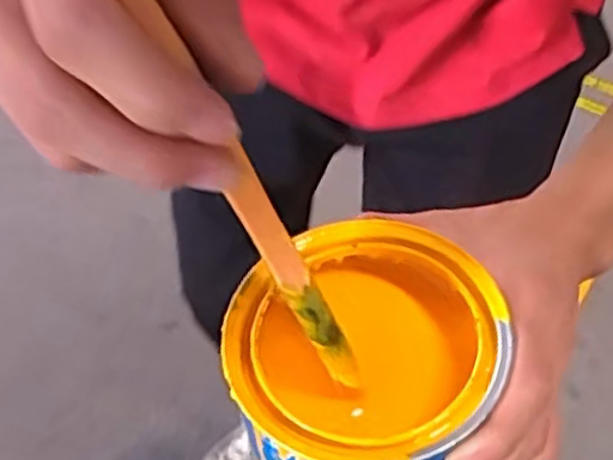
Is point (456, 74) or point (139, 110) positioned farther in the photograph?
point (456, 74)

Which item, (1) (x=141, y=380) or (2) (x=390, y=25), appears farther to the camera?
(1) (x=141, y=380)

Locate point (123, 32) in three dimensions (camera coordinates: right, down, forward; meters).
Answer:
(-0.042, -0.045, 0.184)

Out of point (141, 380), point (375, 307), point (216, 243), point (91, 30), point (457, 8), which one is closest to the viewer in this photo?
point (91, 30)

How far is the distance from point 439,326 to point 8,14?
0.681 ft

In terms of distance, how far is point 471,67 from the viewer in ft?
1.815

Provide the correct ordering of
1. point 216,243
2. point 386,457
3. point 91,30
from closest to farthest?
point 91,30, point 386,457, point 216,243

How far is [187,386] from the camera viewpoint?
1.285m

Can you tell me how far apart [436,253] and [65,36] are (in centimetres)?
18.4

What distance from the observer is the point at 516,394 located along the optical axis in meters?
0.276

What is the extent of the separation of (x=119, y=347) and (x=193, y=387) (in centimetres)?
15.1

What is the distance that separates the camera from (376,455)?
26.6 centimetres

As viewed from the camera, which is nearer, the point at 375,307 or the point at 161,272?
the point at 375,307

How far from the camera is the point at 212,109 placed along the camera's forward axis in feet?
0.644

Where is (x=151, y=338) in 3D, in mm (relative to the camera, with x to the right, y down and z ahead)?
(-264, 185, 1353)

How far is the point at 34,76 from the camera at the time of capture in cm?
18.8

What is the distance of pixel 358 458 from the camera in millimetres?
267

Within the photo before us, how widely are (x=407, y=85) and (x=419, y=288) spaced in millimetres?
274

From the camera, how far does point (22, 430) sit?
48.17 inches

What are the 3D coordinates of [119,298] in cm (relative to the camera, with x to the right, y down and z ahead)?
(-32.9, 12.2, 140.2)

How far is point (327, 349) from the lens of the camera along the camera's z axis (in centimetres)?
27.4

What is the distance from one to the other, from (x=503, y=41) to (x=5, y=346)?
1078 mm

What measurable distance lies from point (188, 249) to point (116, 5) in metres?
0.570
